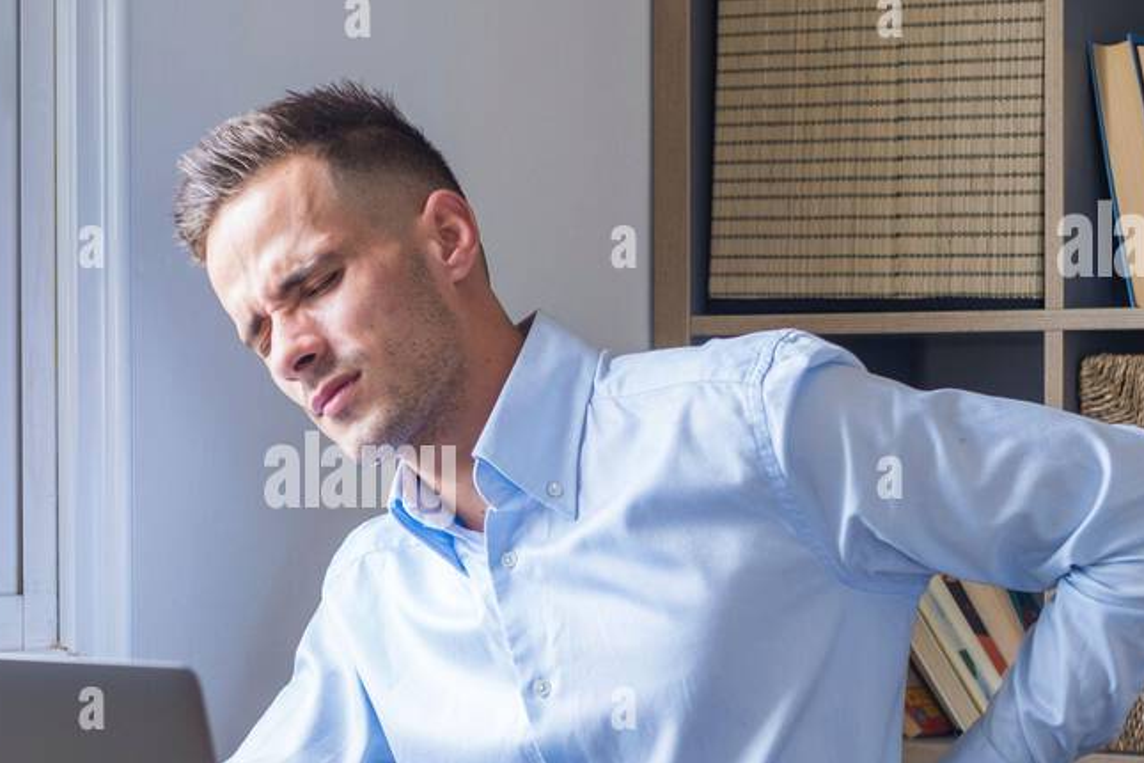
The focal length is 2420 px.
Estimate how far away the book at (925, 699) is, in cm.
258.0
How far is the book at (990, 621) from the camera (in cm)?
255.3
